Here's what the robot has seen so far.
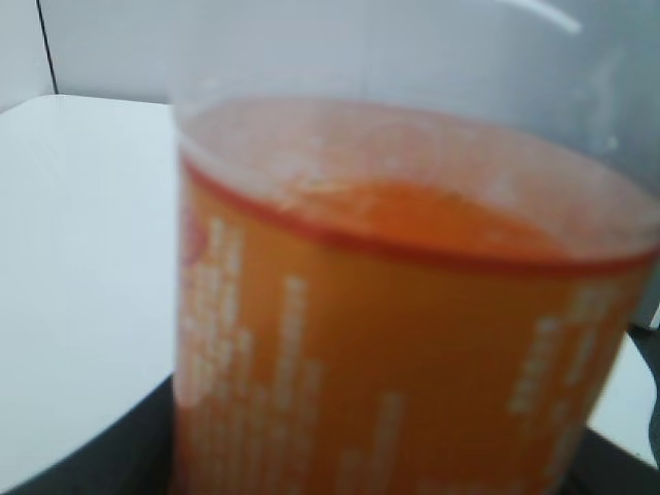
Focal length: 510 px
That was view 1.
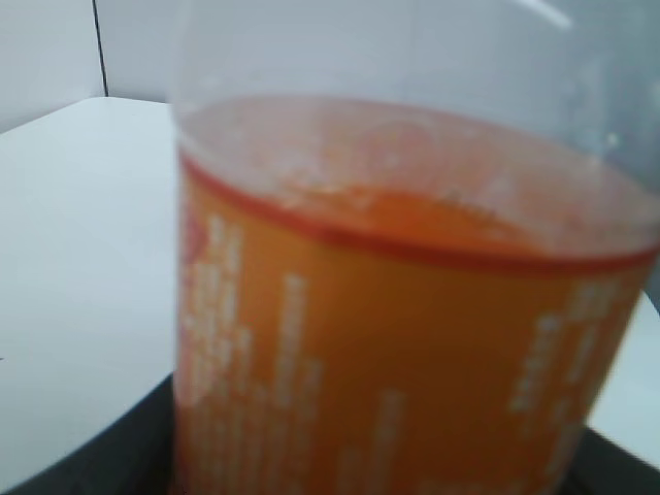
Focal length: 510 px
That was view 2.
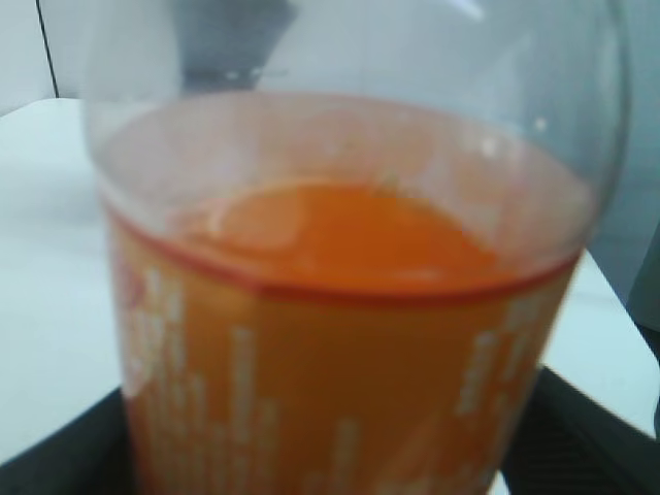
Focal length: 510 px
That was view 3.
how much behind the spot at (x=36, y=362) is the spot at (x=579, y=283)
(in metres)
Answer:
The spot at (x=579, y=283) is more remote from the camera than the spot at (x=36, y=362) by 0.074 meters.
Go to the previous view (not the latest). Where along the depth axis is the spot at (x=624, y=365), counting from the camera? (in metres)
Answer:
Relative to the camera, the spot at (x=624, y=365) sits at a depth of 0.292 meters.
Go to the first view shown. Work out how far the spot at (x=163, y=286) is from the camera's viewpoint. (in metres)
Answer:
The camera is separated from the spot at (x=163, y=286) by 0.350 meters.
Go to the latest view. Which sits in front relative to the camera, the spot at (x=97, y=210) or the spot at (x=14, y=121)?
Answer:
When the spot at (x=97, y=210) and the spot at (x=14, y=121) are compared by distance to the camera, the closer is the spot at (x=97, y=210).
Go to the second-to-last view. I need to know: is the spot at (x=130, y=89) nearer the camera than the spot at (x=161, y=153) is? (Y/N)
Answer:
N
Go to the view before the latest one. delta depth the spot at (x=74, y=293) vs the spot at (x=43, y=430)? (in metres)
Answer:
From the camera, the spot at (x=74, y=293) is more distant than the spot at (x=43, y=430) by 0.087 meters.
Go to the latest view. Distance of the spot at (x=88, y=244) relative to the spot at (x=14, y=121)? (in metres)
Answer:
The real-world distance between the spot at (x=14, y=121) and the spot at (x=88, y=244) is approximately 0.308 meters.
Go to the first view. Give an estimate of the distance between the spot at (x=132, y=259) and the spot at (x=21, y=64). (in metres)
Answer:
The actual distance between the spot at (x=132, y=259) and the spot at (x=21, y=64) is close to 0.383 meters.
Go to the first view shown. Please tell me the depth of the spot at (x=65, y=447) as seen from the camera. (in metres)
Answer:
The camera's distance to the spot at (x=65, y=447) comes out to 0.244 meters.
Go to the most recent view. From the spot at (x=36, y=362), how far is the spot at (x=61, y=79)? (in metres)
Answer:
The 3D distance between the spot at (x=36, y=362) and the spot at (x=61, y=79) comes to 0.510 meters.
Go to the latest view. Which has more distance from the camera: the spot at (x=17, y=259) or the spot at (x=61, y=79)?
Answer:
Of the spot at (x=61, y=79) and the spot at (x=17, y=259), the one with the larger depth is the spot at (x=61, y=79).
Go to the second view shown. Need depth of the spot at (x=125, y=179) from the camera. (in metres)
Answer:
The distance between the lens and the spot at (x=125, y=179) is 0.468 meters.
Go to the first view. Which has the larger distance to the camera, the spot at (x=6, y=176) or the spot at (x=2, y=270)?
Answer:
Measured from the camera, the farther of the spot at (x=6, y=176) and the spot at (x=2, y=270) is the spot at (x=6, y=176).
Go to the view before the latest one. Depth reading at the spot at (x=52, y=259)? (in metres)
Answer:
The z-distance from the camera to the spot at (x=52, y=259) is 0.354 meters.
